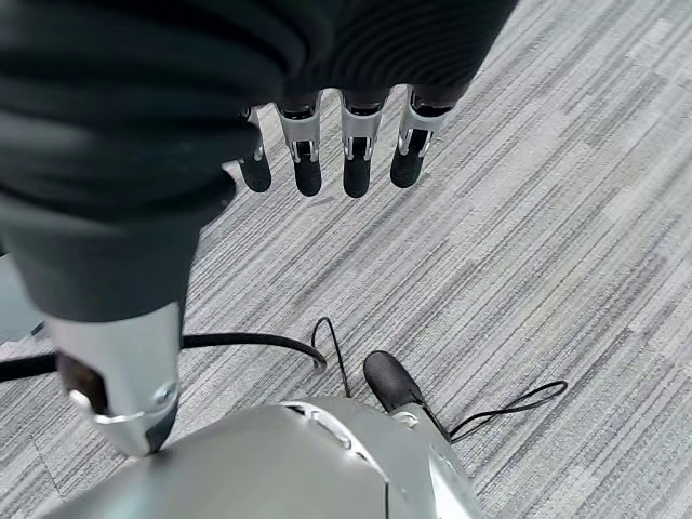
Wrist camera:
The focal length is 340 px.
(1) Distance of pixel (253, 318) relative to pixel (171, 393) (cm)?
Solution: 55.5
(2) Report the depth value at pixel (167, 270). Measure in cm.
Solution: 6.4
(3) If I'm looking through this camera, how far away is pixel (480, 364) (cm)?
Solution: 53.9
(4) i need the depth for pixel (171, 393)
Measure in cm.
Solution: 8.5
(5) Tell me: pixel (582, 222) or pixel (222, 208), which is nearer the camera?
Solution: pixel (222, 208)
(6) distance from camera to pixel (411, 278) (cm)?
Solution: 59.7
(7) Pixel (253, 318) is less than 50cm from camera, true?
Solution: no
